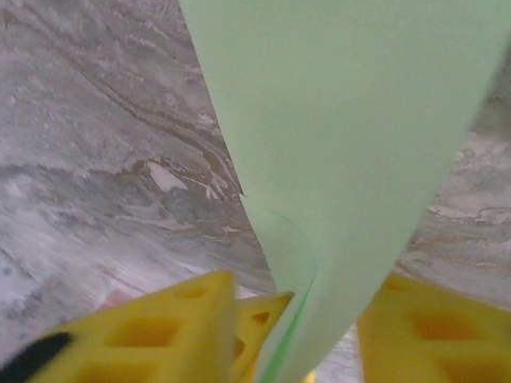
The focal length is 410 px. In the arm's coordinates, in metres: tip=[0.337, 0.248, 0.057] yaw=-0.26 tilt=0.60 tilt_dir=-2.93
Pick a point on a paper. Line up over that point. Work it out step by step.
Paper: at (351, 4)
Going straight down, the gripper lands at: (355, 194)
Error right in the image ≈ -0.006 m
Error up in the image ≈ 0.051 m
Image right, in the arm's axes = (cos(yaw), sin(yaw)) = (cos(-0.26), sin(-0.26)) = (0.966, -0.257)
Image up, in the arm's axes = (-sin(yaw), cos(yaw)) = (0.257, 0.966)
Move = error right × image right + error up × image up = -0.006 × (0.966, -0.257) + 0.051 × (0.257, 0.966) = (0.007, 0.051) m
Target = tip + move = (0.337, 0.248) + (0.007, 0.051) = (0.344, 0.299) m
Length of the move = √(0.007² + 0.051²) = 0.051 m
Lined up already (within 0.02 m)? 0.051 ≥ 0.02, so no
